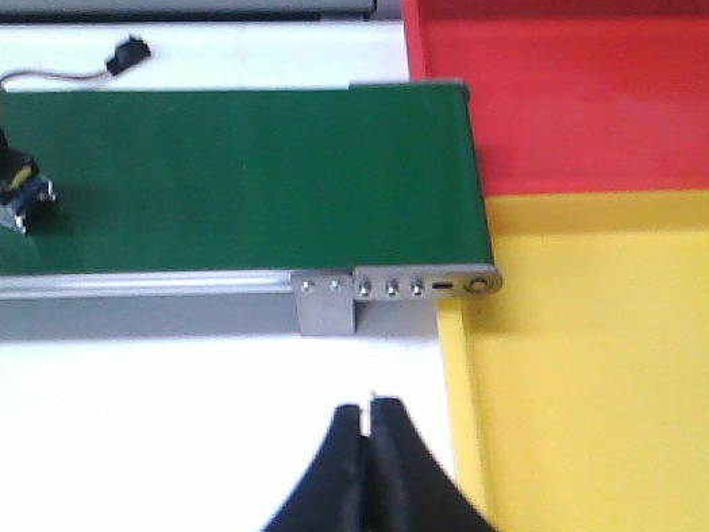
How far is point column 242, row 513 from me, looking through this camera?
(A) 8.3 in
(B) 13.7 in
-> B
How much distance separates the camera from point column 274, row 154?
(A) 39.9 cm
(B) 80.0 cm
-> A
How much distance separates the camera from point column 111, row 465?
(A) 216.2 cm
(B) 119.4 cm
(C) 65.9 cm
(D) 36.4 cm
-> D
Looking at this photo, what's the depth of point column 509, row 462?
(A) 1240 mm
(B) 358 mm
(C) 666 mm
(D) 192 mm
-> B
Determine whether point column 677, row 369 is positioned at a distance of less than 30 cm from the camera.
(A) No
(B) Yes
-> A
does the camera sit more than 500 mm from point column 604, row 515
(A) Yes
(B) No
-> B
